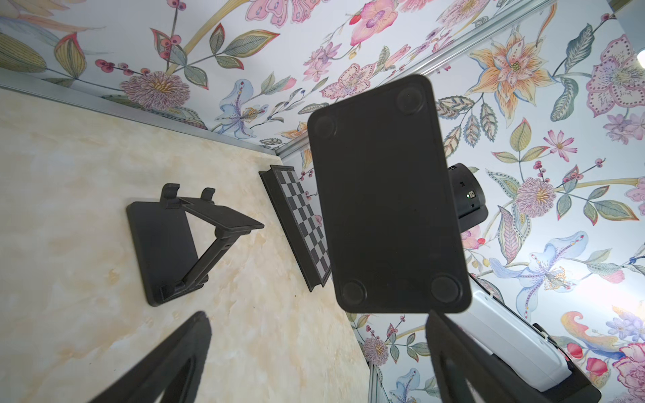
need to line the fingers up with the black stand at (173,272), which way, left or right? Left.
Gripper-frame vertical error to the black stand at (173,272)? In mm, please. Down 112 mm.
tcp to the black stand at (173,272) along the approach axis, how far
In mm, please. Approximately 143 mm.
